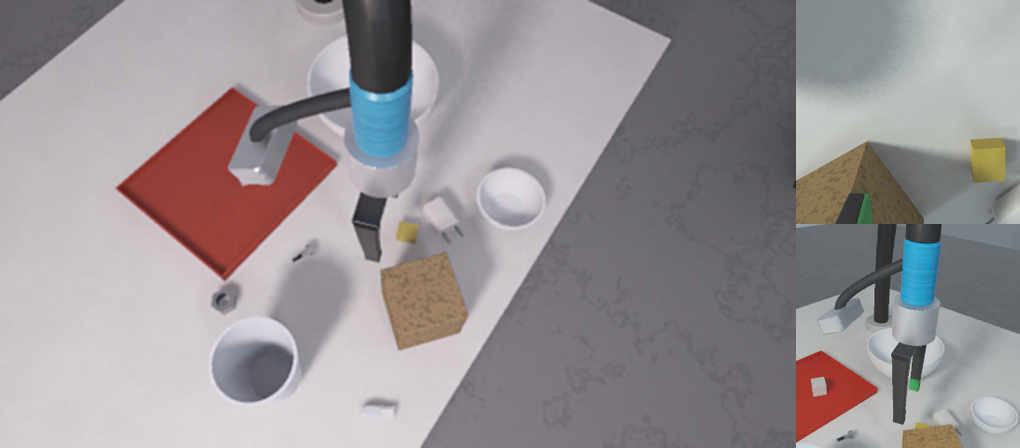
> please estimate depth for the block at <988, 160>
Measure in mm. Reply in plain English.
About 225 millimetres.
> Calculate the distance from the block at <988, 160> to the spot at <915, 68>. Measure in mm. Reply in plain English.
~76 millimetres
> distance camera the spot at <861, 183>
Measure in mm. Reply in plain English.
Close to 199 millimetres.
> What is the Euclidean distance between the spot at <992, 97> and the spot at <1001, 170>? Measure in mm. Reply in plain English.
Around 49 millimetres.
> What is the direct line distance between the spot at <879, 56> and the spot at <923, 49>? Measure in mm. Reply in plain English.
approx 27 millimetres
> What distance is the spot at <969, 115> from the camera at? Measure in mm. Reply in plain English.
Looks like 229 millimetres.
